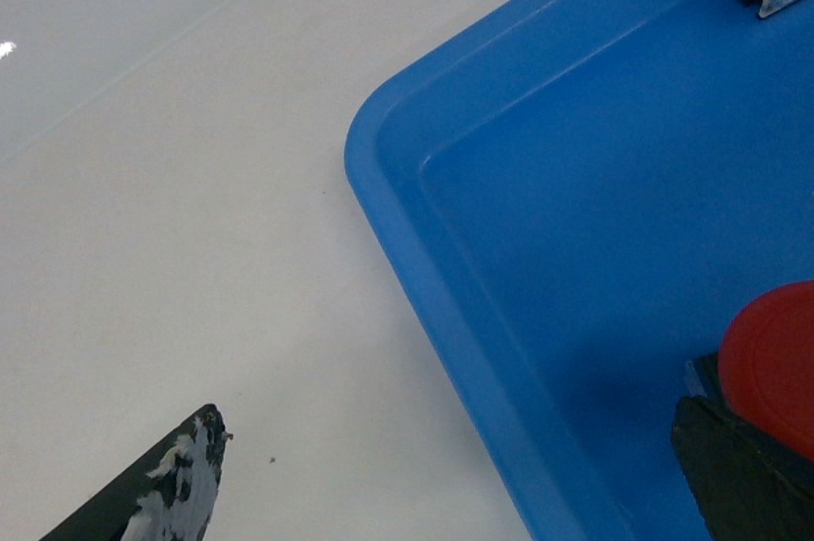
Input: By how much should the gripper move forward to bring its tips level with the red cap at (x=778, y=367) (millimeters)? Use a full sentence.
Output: Looking down the gripper's axis, the fingertips are behind the red cap at (x=778, y=367) by 11 millimeters.
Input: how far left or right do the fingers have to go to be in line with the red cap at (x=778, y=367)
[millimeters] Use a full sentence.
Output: Lining my fingers up with the red cap at (x=778, y=367) takes a sideways move of 65 millimeters right.
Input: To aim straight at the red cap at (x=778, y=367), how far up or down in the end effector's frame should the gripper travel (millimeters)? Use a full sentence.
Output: The TCP, moving up or down in the tool frame to center on the red cap at (x=778, y=367), needs to go 3 millimeters up.
